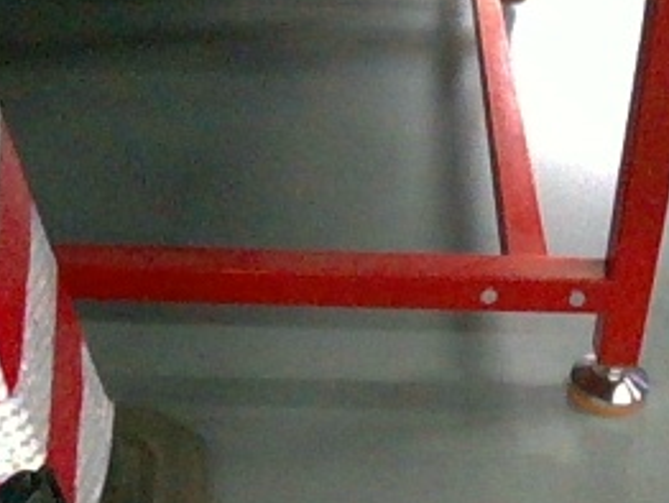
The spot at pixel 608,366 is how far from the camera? 98.1 centimetres
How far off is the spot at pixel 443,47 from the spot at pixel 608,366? 102.9 centimetres
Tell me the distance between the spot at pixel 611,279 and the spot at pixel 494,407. 17.5 centimetres
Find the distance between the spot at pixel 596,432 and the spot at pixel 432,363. 18.4 centimetres
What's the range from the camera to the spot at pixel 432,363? 105.8 centimetres
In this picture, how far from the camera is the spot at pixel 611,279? 92.1 centimetres
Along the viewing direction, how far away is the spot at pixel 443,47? 188.5 centimetres
